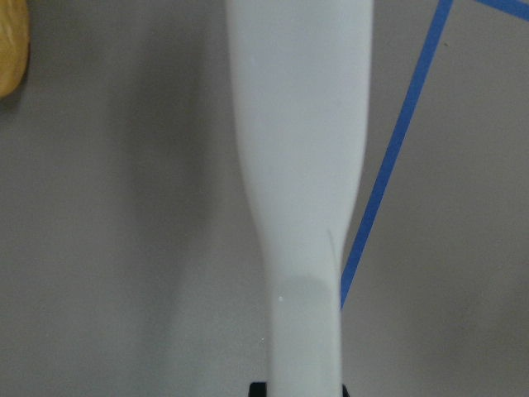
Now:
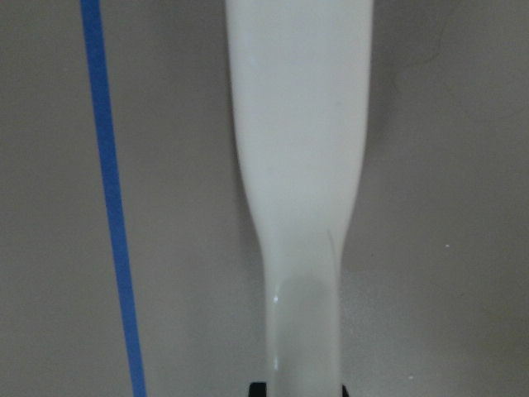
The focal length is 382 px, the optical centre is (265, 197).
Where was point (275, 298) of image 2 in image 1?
moved
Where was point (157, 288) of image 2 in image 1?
[375, 326]
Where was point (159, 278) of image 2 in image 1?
[380, 319]
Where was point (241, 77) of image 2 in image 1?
moved
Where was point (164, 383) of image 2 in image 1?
out of view
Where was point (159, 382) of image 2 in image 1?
out of view
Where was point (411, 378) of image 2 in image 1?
out of view
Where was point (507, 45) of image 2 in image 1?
out of view
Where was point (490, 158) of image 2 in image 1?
out of view
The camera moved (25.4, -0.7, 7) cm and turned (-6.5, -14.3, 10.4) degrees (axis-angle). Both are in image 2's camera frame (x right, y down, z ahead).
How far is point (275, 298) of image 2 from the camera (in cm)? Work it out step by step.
Match in image 1: it moved, so can't triangulate
Estimated depth ≈ 14.2 cm
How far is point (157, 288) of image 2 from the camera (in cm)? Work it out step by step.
Match in image 1: (375, 326)
Lens distortion: small
Corrected for the turn = (375, 326) rotated by (6.5, 14.3, -10.4) degrees = (504, 259)
Shift in x = 504 - 157 = 347 px
Pixels from centre = 504 - 265 = 239 px
Depth = (focal length × move right - pixels from centre × move ahead) / shift = (382 × 25.4 - 239 × 7) / 347 = (9702.8 - 1673) / 347 = 8029.8 / 347 = 23.1 cm
